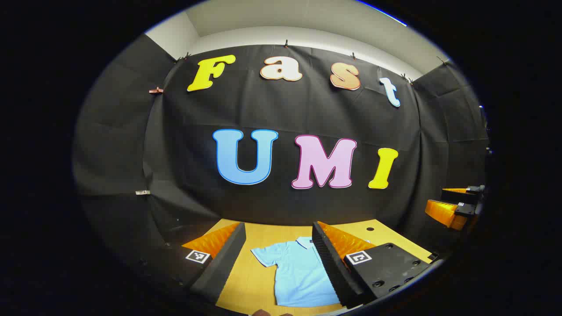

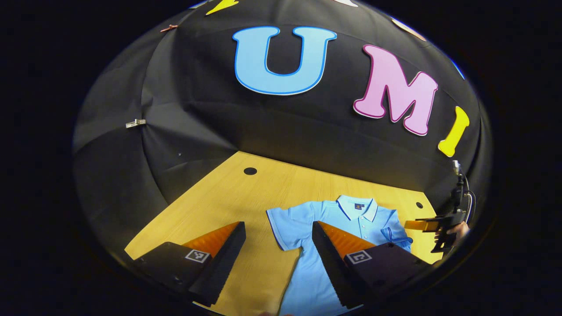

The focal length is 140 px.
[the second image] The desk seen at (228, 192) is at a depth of 432 millimeters.
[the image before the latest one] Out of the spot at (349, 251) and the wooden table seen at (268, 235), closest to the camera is the spot at (349, 251).
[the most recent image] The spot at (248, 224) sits 335 millimeters from the camera.
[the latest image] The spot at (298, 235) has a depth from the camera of 321 millimeters.
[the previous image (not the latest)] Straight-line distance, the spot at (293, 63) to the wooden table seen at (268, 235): 1170 millimeters.
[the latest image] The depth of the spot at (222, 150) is 646 millimeters.
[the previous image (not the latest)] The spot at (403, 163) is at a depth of 749 millimeters.
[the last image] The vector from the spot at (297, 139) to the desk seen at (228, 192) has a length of 326 millimeters.
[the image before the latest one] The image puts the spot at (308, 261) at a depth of 466 millimeters.
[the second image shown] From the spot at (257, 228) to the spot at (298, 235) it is 110 millimeters.
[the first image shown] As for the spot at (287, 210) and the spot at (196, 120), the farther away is the spot at (287, 210).
